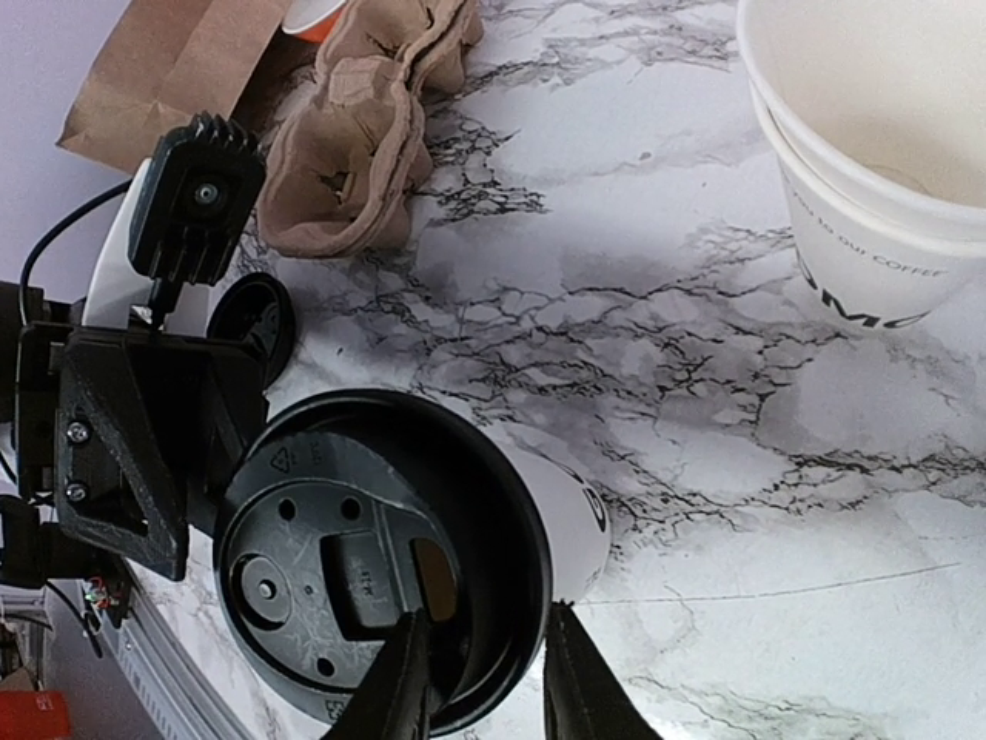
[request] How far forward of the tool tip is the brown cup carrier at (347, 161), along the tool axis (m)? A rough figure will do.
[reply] 0.27 m
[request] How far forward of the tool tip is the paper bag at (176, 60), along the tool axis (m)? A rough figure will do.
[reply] 0.32 m
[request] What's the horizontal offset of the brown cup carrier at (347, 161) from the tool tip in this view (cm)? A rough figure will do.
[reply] left: 8 cm
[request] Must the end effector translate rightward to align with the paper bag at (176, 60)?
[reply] no
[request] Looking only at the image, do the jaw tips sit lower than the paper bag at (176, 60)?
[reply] yes
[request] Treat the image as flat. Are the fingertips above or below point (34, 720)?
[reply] above
